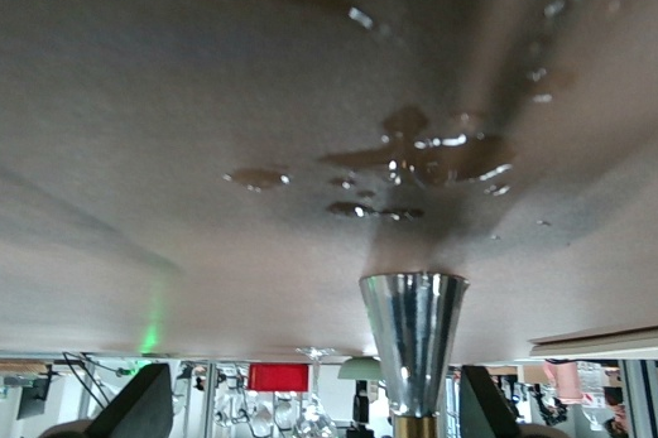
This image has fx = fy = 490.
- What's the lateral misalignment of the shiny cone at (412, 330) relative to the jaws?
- 3.3 centimeters to the right to line up with the shiny cone at (412, 330).
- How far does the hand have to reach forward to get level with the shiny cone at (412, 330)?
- Around 0.7 centimeters forward.
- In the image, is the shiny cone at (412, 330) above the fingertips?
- Yes.
